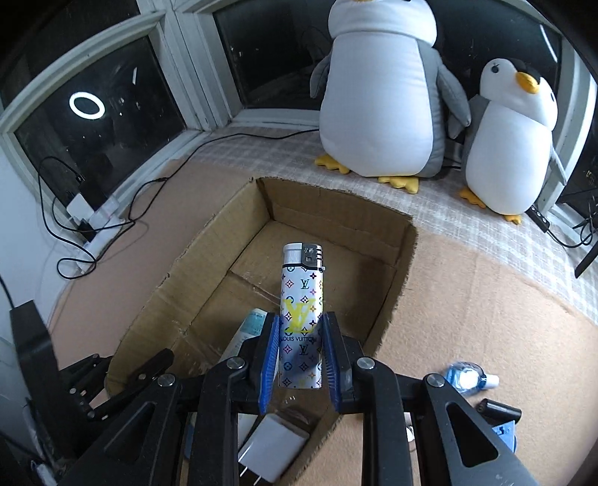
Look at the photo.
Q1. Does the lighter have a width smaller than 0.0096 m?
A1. No

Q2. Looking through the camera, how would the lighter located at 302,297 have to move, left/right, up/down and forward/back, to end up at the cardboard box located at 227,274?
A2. 0.079 m to the left / 0.005 m up / 0.118 m forward

